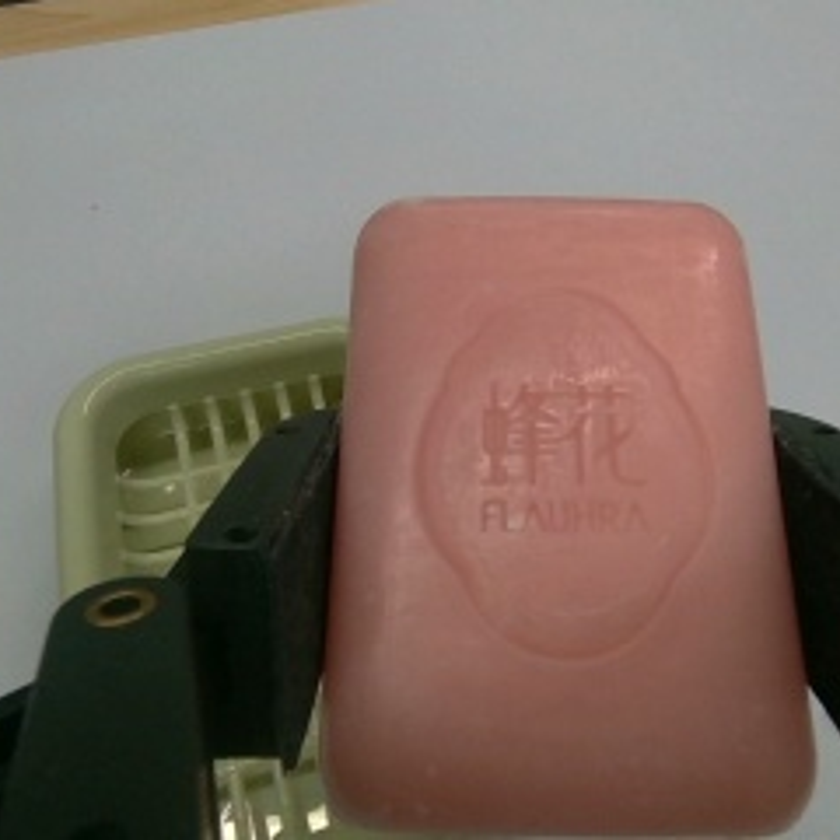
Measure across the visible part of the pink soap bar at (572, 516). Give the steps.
Physical size ≈ 4.5 cm
Opposite edges: (337, 516), (778, 516)
Size in the image = 778 - 337 = 441 px
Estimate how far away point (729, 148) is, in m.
0.288
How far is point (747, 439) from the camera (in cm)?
7.8
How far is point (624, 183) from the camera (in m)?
0.273
